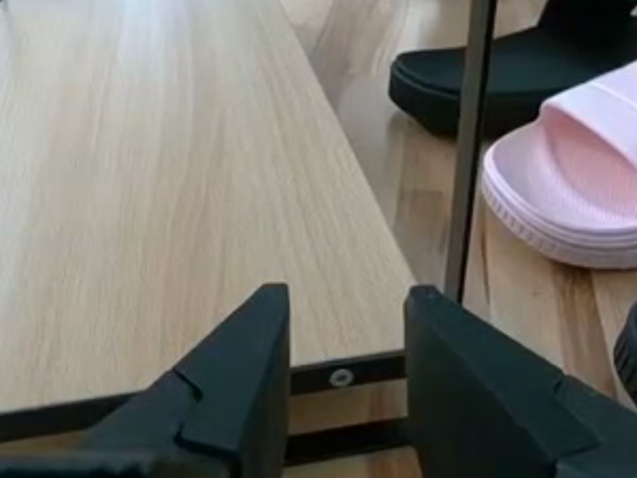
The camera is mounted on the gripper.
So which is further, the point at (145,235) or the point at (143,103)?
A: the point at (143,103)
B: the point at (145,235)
A
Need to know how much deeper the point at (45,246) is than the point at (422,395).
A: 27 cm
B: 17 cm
B
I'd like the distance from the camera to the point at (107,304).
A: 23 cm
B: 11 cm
A
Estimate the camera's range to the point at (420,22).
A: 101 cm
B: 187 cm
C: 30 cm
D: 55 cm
D
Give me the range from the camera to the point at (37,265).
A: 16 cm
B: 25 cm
B
